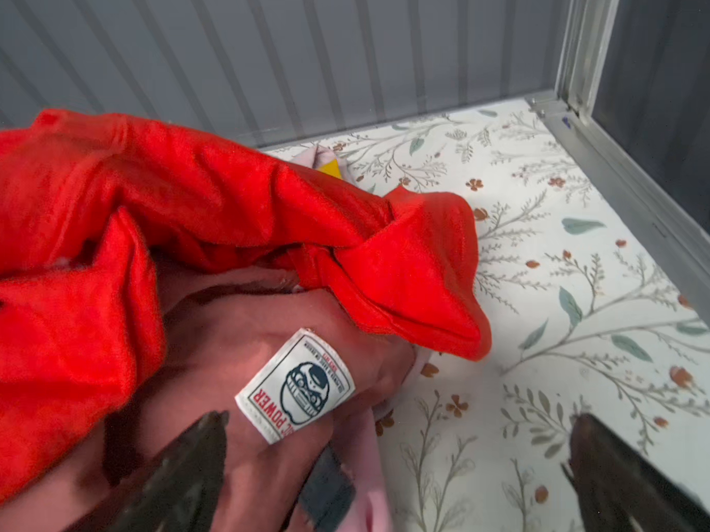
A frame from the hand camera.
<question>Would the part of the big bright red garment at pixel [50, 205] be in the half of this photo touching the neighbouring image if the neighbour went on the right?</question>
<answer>no</answer>
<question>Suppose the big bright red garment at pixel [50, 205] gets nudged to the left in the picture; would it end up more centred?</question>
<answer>no</answer>
